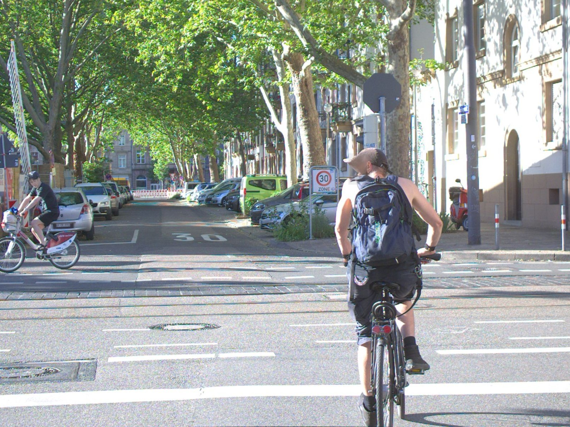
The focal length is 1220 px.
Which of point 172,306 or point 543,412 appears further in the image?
point 172,306

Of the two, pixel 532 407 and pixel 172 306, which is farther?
pixel 172 306

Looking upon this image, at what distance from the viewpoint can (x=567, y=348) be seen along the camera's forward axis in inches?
458

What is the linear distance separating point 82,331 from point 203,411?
15.8 feet

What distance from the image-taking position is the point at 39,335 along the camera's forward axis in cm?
1283

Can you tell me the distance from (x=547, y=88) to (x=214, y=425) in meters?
27.0

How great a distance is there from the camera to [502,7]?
37768mm

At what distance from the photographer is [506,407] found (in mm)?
8708

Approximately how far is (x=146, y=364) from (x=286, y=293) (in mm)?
7754

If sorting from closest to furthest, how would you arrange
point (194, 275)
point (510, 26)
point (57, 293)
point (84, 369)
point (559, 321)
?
point (84, 369)
point (559, 321)
point (57, 293)
point (194, 275)
point (510, 26)

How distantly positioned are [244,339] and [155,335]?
1.05 m

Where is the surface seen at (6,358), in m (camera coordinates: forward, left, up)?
(11.13, 2.54, -1.32)

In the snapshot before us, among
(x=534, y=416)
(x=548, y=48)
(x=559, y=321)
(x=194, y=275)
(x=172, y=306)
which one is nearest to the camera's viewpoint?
(x=534, y=416)

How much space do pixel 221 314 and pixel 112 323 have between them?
1.61m

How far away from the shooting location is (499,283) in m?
19.2

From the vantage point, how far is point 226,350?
1144cm

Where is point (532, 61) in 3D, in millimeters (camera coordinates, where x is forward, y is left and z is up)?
(34776, -7056, 4321)

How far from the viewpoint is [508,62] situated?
37016 millimetres

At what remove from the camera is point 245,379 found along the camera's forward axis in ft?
32.2

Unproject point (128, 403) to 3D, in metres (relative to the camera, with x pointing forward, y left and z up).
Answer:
(8.86, 1.14, -1.37)

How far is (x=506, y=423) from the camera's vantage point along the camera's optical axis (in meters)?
8.02

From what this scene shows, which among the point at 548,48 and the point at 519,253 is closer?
the point at 519,253

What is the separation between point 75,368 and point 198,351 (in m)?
1.36
